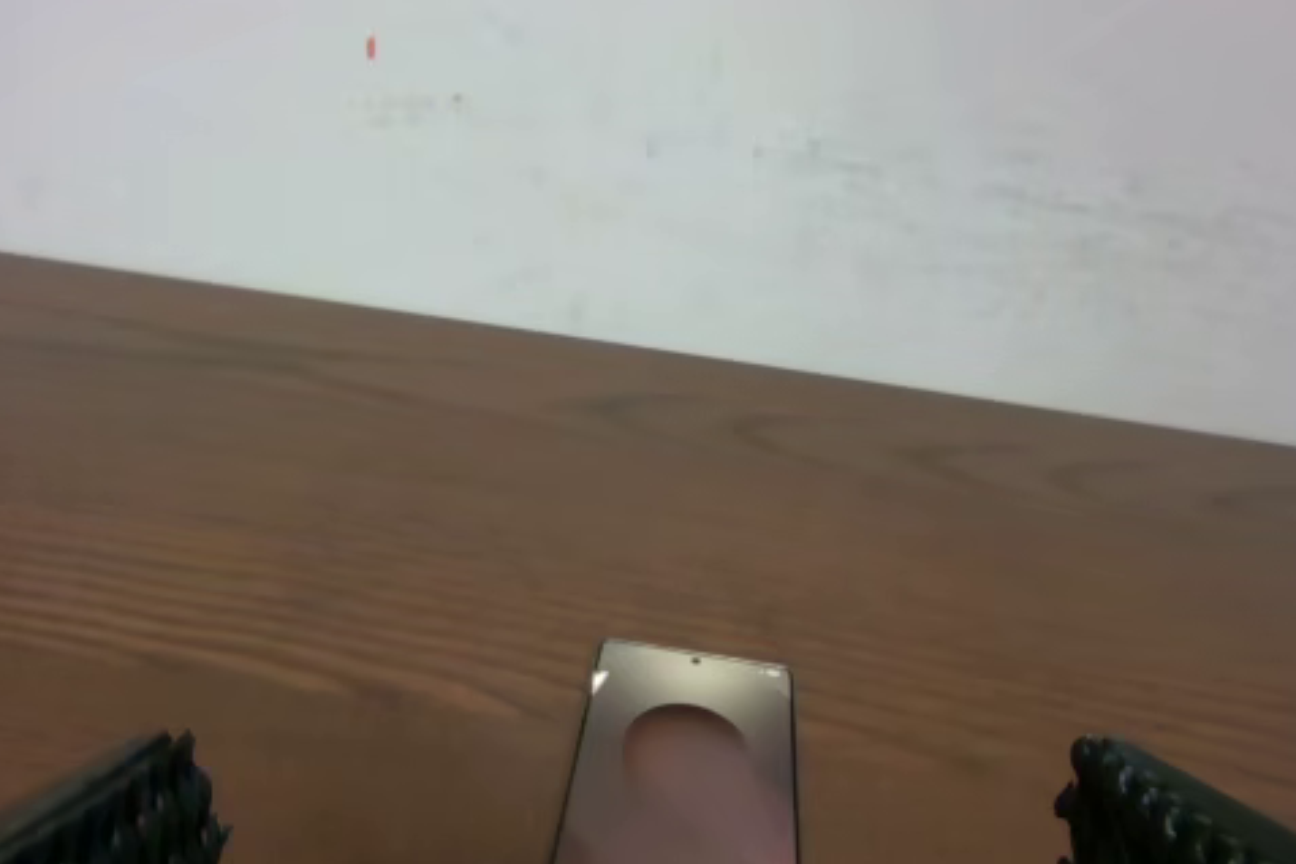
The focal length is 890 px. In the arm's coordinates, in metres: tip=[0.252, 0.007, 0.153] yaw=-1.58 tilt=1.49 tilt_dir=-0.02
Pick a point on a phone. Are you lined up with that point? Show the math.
Phone: at (675, 862)
Going straight down, the gripper lands: below the picture
Error right in the picture ≈ 0.032 m
Error up in the picture ≈ 0.109 m
Picture right, in the arm's axes = (cos(yaw), sin(yaw)) = (cos(-1.58), sin(-1.58)) = (-0.009, -1.000)
Picture up, in the arm's axes = (-sin(yaw), cos(yaw)) = (1.000, -0.009)
Move = error right × picture right + error up × picture up = 0.032 × (-0.009, -1.000) + 0.109 × (1.000, -0.009) = (0.109, -0.033) m
New position = tip + move = (0.252, 0.007) + (0.109, -0.033) = (0.361, -0.026) m
Length of the move = √(0.109² + (-0.033)²) = 0.114 m
Lined up (within 0.02 m)? 0.114 ≥ 0.02, so no
